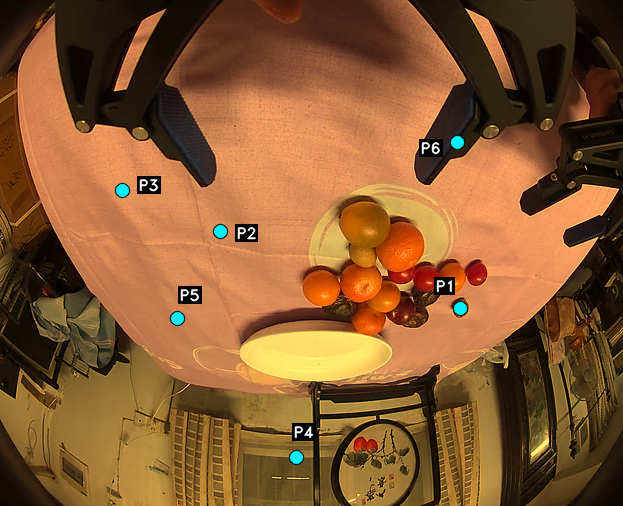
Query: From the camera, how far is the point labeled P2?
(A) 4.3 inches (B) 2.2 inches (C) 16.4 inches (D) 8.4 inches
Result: (D)
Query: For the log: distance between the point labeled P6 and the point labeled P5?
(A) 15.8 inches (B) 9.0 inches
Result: (A)
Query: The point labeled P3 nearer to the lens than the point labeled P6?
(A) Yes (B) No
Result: (B)
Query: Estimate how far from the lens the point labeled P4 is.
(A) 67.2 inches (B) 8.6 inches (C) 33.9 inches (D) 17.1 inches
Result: (C)
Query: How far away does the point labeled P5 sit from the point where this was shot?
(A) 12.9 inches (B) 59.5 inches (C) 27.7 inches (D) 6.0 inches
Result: (A)
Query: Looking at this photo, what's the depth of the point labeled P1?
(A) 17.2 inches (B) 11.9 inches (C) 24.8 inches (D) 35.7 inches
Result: (B)
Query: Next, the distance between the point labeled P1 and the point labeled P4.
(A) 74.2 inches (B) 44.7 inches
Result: (B)
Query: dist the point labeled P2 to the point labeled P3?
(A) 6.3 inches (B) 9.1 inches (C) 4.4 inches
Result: (C)
